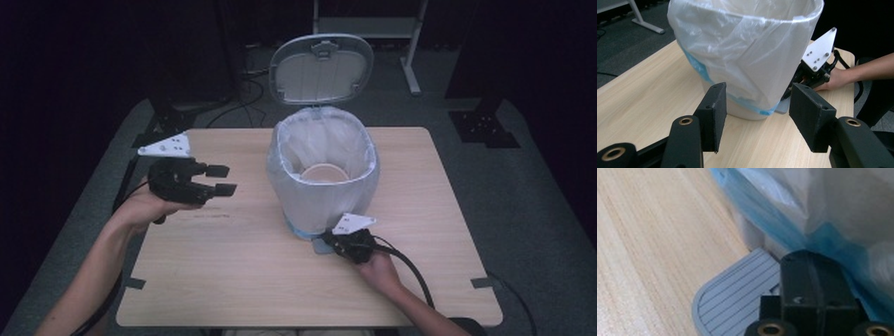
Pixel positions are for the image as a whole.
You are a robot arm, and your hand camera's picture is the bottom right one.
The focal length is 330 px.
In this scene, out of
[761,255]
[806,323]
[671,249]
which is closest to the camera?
[806,323]

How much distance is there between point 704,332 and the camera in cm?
10.9

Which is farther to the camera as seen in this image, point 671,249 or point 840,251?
point 671,249

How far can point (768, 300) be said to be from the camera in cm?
8.8

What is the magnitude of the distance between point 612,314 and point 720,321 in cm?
3.9

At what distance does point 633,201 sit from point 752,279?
0.250 ft

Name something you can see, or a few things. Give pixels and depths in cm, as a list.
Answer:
- pedal (729, 303): 11.2 cm

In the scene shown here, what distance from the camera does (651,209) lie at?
14.7cm

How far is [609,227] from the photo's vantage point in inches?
5.57

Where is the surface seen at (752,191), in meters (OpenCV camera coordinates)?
(0.002, -0.016, 0.086)

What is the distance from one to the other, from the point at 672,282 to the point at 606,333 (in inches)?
1.11

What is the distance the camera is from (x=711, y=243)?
137mm

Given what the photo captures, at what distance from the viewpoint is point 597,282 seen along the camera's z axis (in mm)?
126

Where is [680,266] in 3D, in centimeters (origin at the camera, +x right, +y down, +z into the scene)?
(-2.5, 0.6, 13.1)

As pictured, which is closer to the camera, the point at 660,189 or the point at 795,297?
the point at 795,297

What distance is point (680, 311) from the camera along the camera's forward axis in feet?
0.394

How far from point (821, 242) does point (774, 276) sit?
0.076 feet

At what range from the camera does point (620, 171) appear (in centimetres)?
16.0
